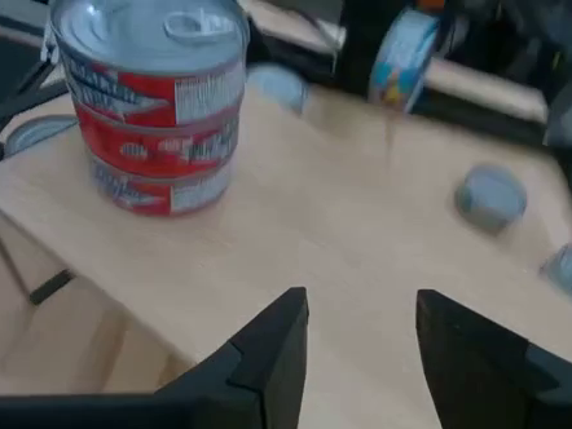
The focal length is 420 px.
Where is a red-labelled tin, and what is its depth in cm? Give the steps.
Position in the image: (168, 153)
Edge pixels: (85, 140), (236, 143)
Size in the image = √((236 - 85)² + (143 - 140)²) = 151 px
Actual size ≈ 7.4 cm
Depth = focal length · actual size / size in the image = 420 · 7.4 / 151 = 20.6 cm
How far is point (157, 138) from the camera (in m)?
0.193
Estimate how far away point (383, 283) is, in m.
0.256
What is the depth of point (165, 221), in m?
0.239
